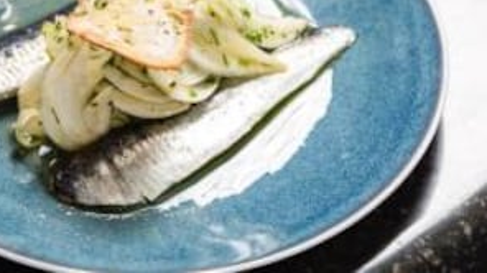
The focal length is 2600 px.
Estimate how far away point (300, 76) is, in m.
1.006
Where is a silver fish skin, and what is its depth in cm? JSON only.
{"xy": [27, 41], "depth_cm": 102.0}
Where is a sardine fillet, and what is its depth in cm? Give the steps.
Pixel: (190, 132)
Edge pixels: (61, 198), (354, 37)
Apparent size = sqrt((354 - 61)**2 + (198 - 37)**2) = 334 px
Real size ~ 12.5 cm
Distance = focal length * real size / apparent size = 2600 * 12.5 / 334 = 97.3 cm
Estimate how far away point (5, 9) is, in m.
1.053
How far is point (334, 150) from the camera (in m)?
0.980
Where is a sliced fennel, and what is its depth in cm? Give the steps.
Pixel: (142, 89)
Edge pixels: (17, 119), (303, 20)
Apparent size = sqrt((303 - 17)**2 + (119 - 20)**2) = 303 px
Real size ~ 11.4 cm
Distance = focal length * real size / apparent size = 2600 * 11.4 / 303 = 97.8 cm
